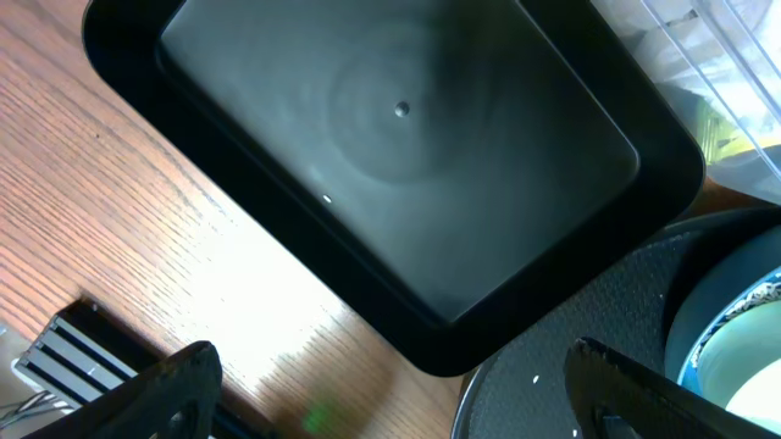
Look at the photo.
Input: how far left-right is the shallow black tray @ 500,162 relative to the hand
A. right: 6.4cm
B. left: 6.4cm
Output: A. right: 6.4cm
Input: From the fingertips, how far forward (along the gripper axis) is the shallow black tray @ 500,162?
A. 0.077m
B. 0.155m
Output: B. 0.155m
